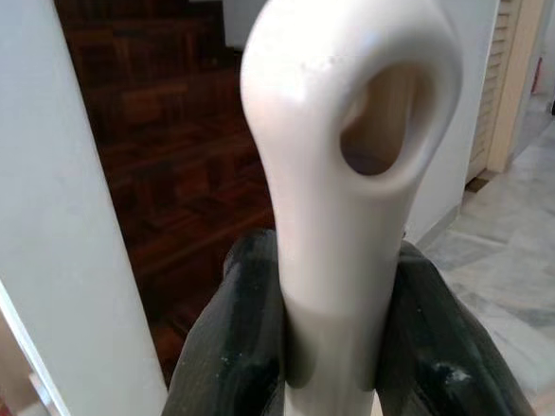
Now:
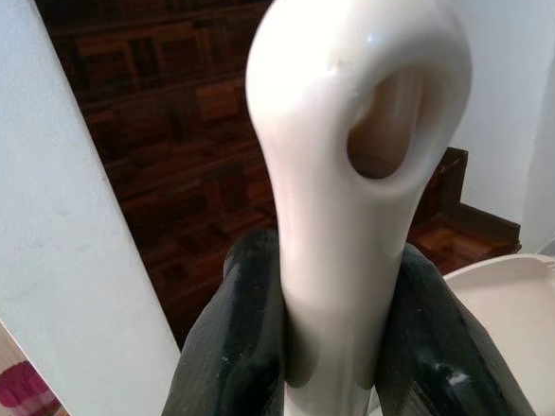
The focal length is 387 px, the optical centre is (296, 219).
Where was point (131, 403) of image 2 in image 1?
[100, 363]
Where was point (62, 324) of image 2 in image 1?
[49, 286]
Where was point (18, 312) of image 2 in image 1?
[13, 273]
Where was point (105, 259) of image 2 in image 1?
[90, 228]
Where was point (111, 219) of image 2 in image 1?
[97, 193]
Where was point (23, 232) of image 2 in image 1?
[26, 200]
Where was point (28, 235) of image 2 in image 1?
[30, 203]
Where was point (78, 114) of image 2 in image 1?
[78, 104]
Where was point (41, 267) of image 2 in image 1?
[37, 232]
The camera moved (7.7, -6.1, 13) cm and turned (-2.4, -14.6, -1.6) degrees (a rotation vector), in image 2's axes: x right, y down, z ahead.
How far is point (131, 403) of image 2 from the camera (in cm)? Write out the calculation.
In image 1: (100, 363)
Lens distortion: small
With the camera's turn undone = (100, 363) rotated by (2.4, 14.6, 1.6) degrees = (210, 329)
Parallax in x = 210 - 131 = 79 px
Pixels from centre = 210 - 296 = -86 px
Depth = (focal length · move right - pixels from centre · move ahead) / parallax = (387 · 7.7 - (-86) · 13) / 79 = (2979.9 - (-1118)) / 79 = 4097.9 / 79 = 51.9 cm
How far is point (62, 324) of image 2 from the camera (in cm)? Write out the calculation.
In image 1: (49, 286)
Lens distortion: small
With the camera's turn undone = (49, 286) rotated by (2.4, 14.6, 1.6) degrees = (170, 258)
Parallax in x = 170 - 62 = 108 px
Pixels from centre = 170 - 296 = -126 px
Depth = (focal length · move right - pixels from centre · move ahead) / parallax = (387 · 7.7 - (-126) · 13) / 108 = (2979.9 - (-1638)) / 108 = 4617.9 / 108 = 42.8 cm
